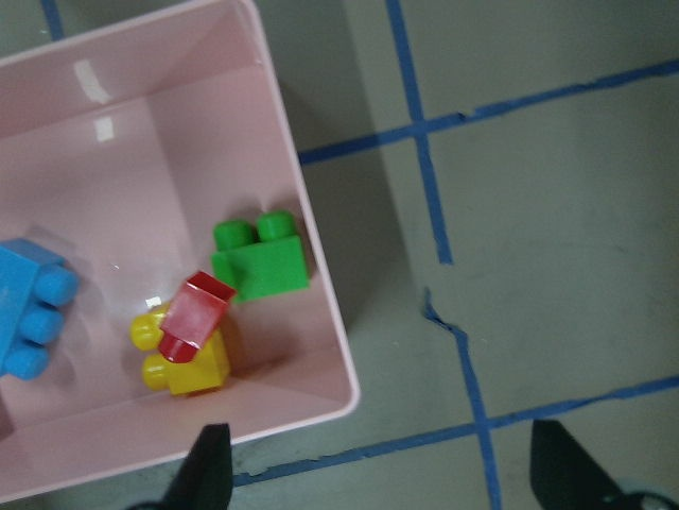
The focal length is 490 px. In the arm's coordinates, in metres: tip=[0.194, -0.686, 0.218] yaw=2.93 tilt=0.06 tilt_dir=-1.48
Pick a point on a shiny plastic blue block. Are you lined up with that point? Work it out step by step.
Shiny plastic blue block: at (36, 284)
Where the gripper would land: (363, 313)
Offset right in the image ≈ -0.230 m
Offset up in the image ≈ 0.033 m
Image right, in the arm's axes = (cos(yaw), sin(yaw)) = (cos(2.93), sin(2.93)) = (-0.978, 0.210)
Image up, in the arm's axes = (-sin(yaw), cos(yaw)) = (-0.210, -0.978)
Move = offset right × image right + offset up × image up = -0.230 × (-0.978, 0.210) + 0.033 × (-0.210, -0.978) = (0.218, -0.081) m
Target = tip + move = (0.194, -0.686) + (0.218, -0.081) = (0.412, -0.767) m
Distance to move = √(0.218² + (-0.081)²) = 0.233 m
Lined up (within 0.02 m)? 0.233 ≥ 0.02, so no
